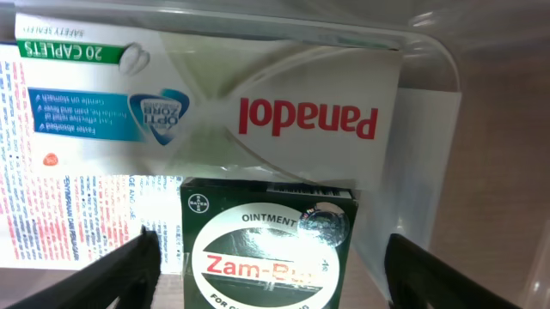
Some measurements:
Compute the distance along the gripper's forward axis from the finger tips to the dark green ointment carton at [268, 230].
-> 0.011 meters.
